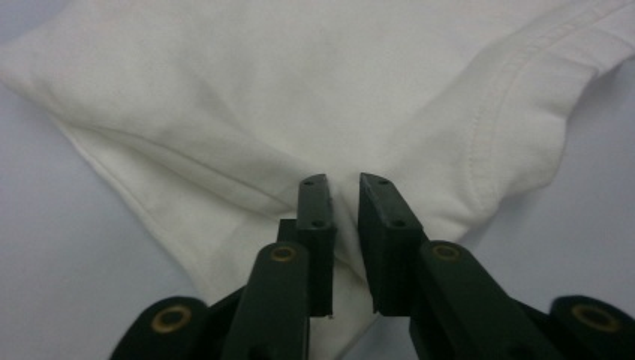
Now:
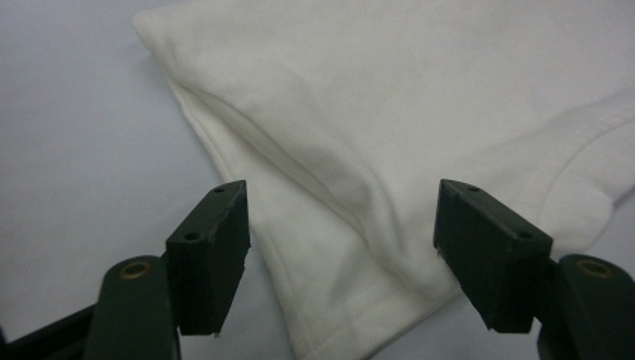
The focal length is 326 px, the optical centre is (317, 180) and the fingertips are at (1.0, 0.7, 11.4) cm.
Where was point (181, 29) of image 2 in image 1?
[51, 65]
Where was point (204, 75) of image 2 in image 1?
[95, 110]
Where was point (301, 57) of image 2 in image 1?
[198, 56]
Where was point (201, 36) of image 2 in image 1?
[75, 63]
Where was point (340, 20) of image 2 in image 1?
[235, 2]
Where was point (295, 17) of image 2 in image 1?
[182, 10]
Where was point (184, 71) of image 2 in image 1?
[73, 111]
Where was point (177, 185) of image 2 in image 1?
[89, 234]
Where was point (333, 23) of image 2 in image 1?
[227, 7]
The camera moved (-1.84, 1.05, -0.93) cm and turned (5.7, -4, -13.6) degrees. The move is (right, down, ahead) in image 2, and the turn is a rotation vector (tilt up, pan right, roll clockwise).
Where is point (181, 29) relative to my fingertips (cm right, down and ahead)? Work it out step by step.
Match in image 1: (51, 65)
Lens distortion: small
Without the rotation = (51, 65) rotated by (-5.7, 4, 13.6) degrees = (123, 53)
Parallax in x = 123 - 181 = -58 px
Pixels from centre = 123 - 317 = -194 px
Depth = (focal length · move right - pixels from centre · move ahead) / parallax = (326 · (-1.84) - (-194) · (-0.93)) / (-58) = (-599.84 - 180.42) / (-58) = -780.26 / (-58) = 13.5 cm
Right of the camera = (x - centre x) · depth / focal length = (181 - 317) · 13.5 / 326 = -5.6 cm
Down from the camera = (y - centre y) · depth / focal length = (29 - 180) · 13.5 / 326 = -6.3 cm
From the fingertips = (right, down, depth) - fingertips = (-5.6, -6.3, 13.5) - (1.0, 0.7, 11.4) = (-6.6, -7.0, 2.1) cm
Is that point where the fingertips would close? no
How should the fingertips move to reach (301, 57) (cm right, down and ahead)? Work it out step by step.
Match in image 1: (198, 56)
Lens distortion: small
Without the rotation = (198, 56) rotated by (-5.7, 4, 13.6) degrees = (253, 73)
Parallax in x = 253 - 301 = -48 px
Pixels from centre = 253 - 317 = -64 px
Depth = (focal length · move right - pixels from centre · move ahead) / parallax = (326 · (-1.84) - (-64) · (-0.93)) / (-48) = (-599.84 - 59.52) / (-48) = -659.36 / (-48) = 13.7 cm
Right of the camera = (x - centre x) · depth / focal length = (301 - 317) · 13.7 / 326 = -0.7 cm
Down from the camera = (y - centre y) · depth / focal length = (57 - 180) · 13.7 / 326 = -5.2 cm
From the fingertips = (right, down, depth) - fingertips = (-0.7, -5.2, 13.7) - (1.0, 0.7, 11.4) = (-1.7, -5.9, 2.3) cm
Is that point where the fingertips would close? no
